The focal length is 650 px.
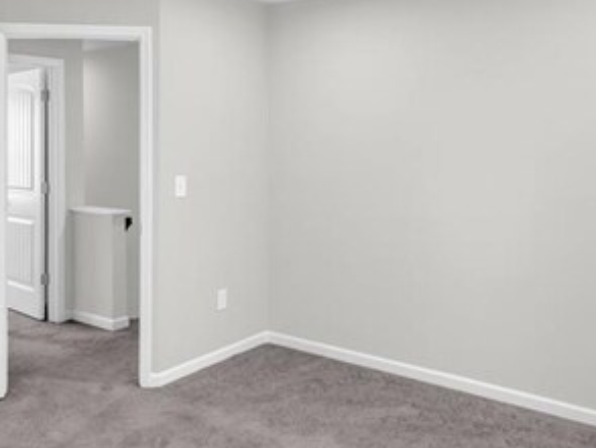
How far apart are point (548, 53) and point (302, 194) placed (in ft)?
6.00

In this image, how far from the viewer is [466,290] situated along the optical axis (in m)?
3.77

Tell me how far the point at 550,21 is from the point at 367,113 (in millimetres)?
1217

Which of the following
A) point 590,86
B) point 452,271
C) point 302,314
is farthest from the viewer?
point 302,314

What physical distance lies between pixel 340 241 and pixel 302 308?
0.59m

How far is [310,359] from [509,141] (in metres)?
1.93

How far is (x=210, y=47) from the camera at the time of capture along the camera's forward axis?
13.2 feet

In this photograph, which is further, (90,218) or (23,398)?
(90,218)

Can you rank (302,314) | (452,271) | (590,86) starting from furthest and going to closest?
(302,314)
(452,271)
(590,86)

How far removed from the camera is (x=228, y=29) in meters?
4.14

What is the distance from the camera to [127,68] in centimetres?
536

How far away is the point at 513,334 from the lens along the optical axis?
361cm

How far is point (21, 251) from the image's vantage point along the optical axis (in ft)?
17.5

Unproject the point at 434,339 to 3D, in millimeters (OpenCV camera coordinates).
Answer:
(810, 672, 3932)

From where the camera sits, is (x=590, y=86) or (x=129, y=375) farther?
(x=129, y=375)

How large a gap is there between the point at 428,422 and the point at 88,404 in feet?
5.96

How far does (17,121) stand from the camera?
17.1ft

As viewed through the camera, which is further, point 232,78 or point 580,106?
point 232,78

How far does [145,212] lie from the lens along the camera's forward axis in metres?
3.78

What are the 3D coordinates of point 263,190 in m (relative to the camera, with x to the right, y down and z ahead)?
(-0.25, -0.25, 4.57)

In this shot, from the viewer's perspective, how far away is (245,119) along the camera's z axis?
4355 mm

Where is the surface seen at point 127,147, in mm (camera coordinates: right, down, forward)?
(-1456, -659, 5435)

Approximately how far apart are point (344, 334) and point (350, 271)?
1.40 ft
